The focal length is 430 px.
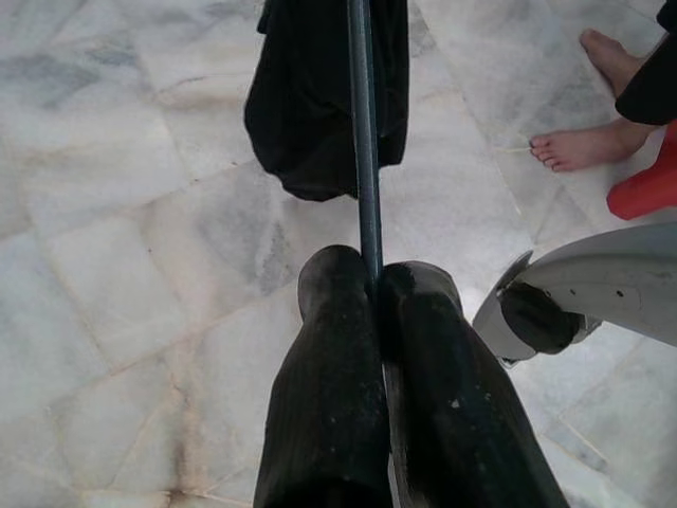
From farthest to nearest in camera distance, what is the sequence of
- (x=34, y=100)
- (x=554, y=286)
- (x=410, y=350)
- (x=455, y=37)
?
(x=455, y=37), (x=34, y=100), (x=554, y=286), (x=410, y=350)

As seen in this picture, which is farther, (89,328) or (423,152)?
(423,152)

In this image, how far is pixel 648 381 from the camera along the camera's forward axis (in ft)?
2.910

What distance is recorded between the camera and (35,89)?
2.577 feet

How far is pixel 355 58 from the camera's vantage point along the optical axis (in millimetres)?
98

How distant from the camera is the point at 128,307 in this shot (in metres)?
0.731

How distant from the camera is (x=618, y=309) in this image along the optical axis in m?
0.315

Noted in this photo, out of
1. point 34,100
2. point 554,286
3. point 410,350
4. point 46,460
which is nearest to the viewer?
point 410,350

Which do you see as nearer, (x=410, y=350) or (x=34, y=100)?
(x=410, y=350)

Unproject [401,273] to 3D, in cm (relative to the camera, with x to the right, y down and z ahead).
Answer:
(1.1, 0.3, 8.5)

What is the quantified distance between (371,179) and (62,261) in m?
0.797

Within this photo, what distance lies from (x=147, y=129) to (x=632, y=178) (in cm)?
99.5

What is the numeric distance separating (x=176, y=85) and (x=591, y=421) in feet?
3.407

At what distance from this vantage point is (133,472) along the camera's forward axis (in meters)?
0.685

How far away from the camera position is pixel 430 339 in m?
0.066

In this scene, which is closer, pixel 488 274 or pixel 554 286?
pixel 554 286

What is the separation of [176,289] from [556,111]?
877 millimetres

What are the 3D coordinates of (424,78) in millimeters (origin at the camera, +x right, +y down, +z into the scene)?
(169, -374, 904)

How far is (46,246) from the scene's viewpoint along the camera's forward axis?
728 mm

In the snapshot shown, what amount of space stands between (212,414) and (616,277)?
0.632m

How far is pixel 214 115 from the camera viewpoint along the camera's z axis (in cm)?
82.4

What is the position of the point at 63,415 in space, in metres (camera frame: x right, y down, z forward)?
(-0.448, 0.253, 0.687)

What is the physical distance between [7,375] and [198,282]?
1.057 feet
